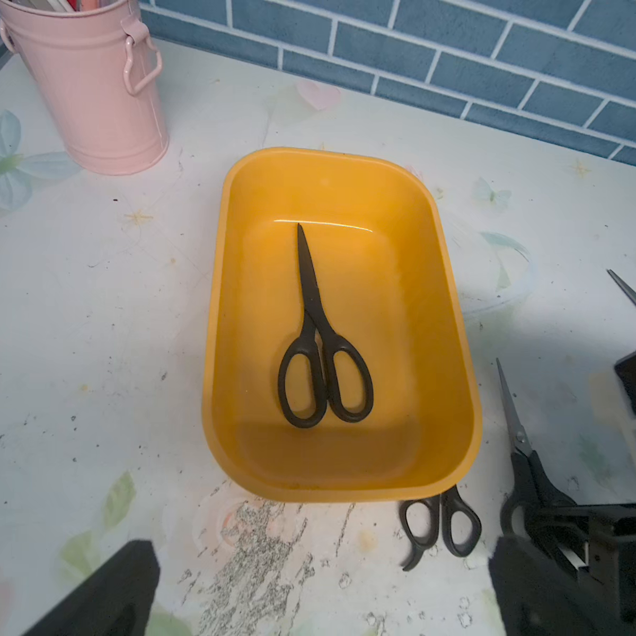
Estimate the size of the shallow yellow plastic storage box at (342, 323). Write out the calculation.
Physical size ≈ 24.3 cm
Edge pixels: (342, 155), (342, 501)
Size in the image = 501 − 155 = 346 px
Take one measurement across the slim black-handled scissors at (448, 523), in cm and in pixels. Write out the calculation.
Physical size ≈ 5.3 cm
Edge pixels: (406, 534), (478, 516)
Size in the image = √((478 − 406)² + (534 − 516)²) = 74 px
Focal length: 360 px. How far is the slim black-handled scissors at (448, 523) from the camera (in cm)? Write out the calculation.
Depth = focal length × physical size / size in the image = 360 × 5.3 / 74 = 25.8 cm
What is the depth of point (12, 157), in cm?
31.2
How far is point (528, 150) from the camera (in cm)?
44.6
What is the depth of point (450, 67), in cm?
42.8
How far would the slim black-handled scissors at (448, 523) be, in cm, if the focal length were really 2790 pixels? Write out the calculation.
Depth = focal length × physical size / size in the image = 2790 × 5.3 / 74 = 199.8 cm
